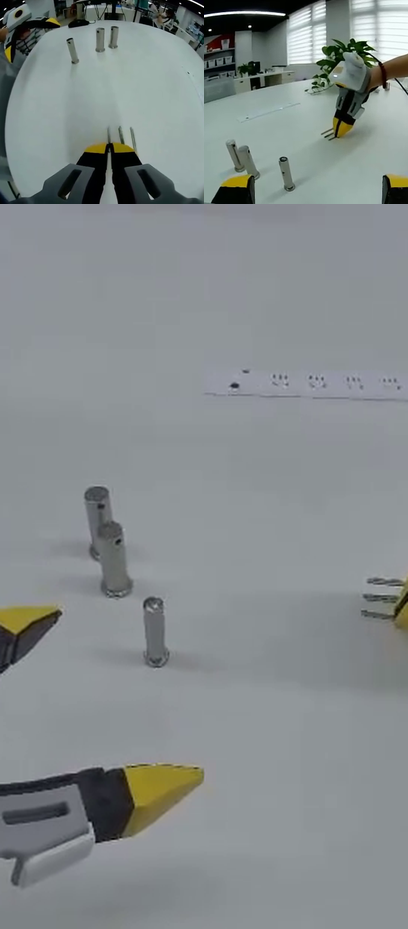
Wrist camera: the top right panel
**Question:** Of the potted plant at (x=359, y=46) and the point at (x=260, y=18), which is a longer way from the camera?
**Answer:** The point at (x=260, y=18).

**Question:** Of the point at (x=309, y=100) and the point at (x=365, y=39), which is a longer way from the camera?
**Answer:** The point at (x=365, y=39).

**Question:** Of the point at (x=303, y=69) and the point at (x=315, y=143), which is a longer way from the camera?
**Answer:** The point at (x=303, y=69).

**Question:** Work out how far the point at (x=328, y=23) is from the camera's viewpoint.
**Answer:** About 2.78m.

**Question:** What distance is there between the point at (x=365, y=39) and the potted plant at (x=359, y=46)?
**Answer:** About 1.88m.

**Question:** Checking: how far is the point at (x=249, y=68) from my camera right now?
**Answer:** About 3.19m.

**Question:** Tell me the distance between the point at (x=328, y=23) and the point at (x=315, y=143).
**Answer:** About 3.18m.

